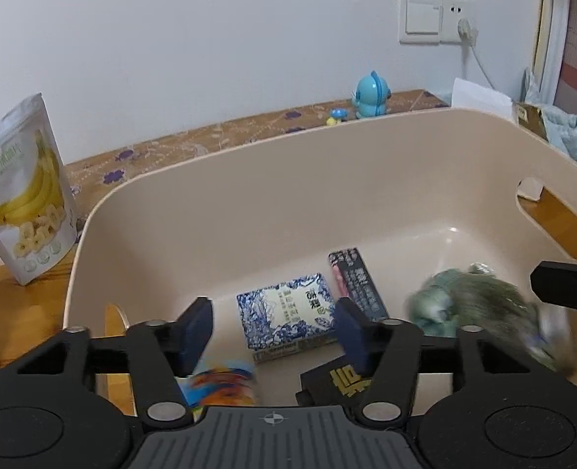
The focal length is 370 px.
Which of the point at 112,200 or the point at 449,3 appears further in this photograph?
the point at 449,3

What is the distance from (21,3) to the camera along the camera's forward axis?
30.5 cm

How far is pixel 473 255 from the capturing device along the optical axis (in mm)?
292

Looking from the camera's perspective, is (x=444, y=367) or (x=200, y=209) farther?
(x=200, y=209)

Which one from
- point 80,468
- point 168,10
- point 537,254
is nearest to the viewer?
point 80,468

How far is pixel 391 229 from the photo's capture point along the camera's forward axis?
0.991ft

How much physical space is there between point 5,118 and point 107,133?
0.781ft

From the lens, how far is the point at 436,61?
565 mm

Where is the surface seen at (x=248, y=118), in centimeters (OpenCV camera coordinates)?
(-5.9, -17.2, 52.2)

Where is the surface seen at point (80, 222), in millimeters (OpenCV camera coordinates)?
(-239, -12, 370)

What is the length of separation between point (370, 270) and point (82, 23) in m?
0.456

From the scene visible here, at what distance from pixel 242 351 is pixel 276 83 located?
15.99 inches

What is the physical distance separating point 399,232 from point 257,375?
0.168m

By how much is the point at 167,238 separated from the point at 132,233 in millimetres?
27

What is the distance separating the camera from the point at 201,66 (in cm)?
46.1

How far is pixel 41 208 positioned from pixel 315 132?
0.266m

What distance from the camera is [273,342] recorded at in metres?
0.227

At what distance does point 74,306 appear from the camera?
137 millimetres

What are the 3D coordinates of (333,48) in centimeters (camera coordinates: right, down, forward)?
(7.1, -28.2, 50.1)

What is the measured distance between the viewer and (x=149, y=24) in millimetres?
397

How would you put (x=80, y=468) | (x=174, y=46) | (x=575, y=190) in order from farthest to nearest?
(x=174, y=46), (x=575, y=190), (x=80, y=468)

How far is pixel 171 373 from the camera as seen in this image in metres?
0.075

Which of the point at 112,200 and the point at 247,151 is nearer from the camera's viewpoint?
the point at 112,200
